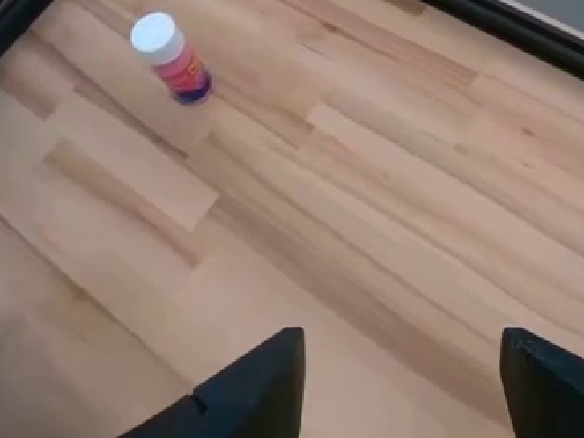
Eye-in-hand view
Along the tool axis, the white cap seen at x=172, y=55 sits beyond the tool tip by 14.2 in.
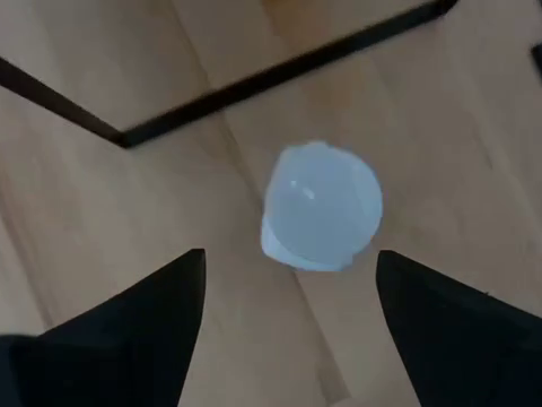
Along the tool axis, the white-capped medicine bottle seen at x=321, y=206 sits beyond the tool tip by 0.6 in.
